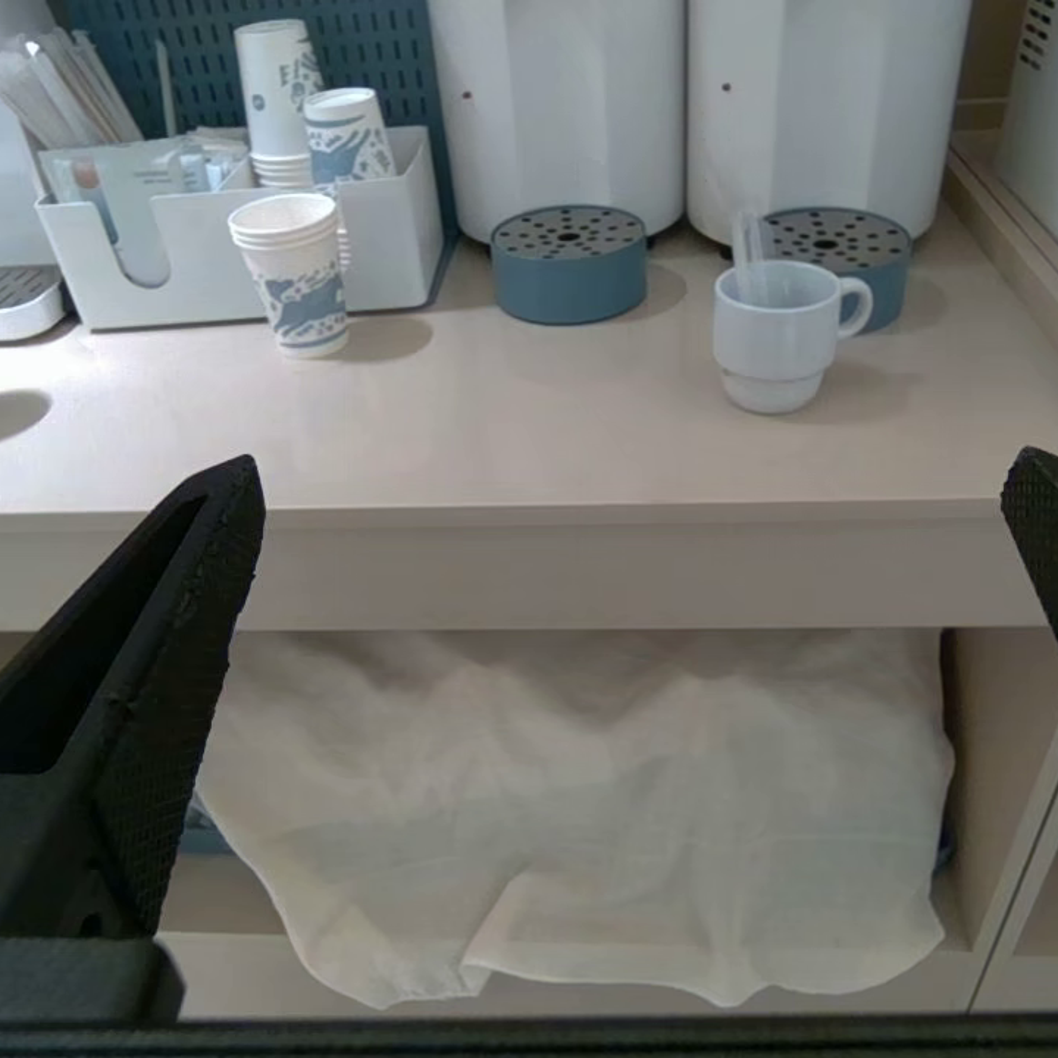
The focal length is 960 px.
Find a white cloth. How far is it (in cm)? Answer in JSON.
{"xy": [573, 792], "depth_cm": 83.3}
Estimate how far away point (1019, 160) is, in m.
0.776
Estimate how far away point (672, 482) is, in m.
0.550
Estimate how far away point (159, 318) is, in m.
0.752
